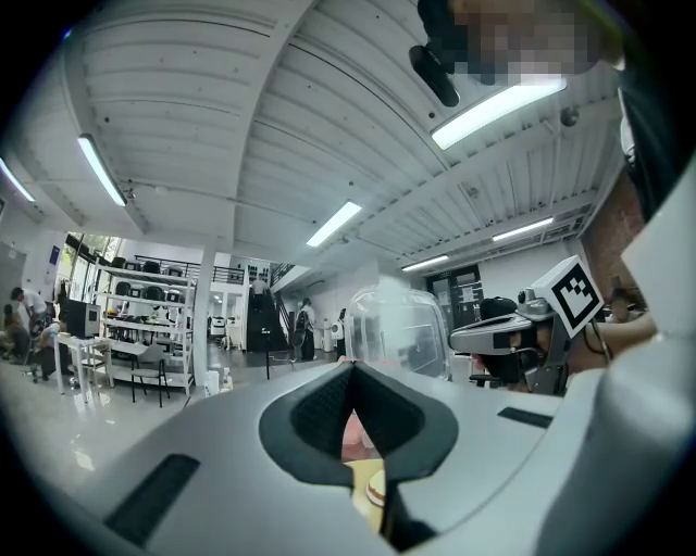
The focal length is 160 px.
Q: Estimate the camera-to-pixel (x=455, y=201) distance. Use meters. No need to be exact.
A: 2.1
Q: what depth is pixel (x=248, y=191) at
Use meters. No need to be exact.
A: 1.8
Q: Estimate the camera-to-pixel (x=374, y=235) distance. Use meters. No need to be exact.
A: 3.2
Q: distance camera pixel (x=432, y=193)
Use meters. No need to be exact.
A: 1.8
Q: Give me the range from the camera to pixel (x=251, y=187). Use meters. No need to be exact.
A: 1.8
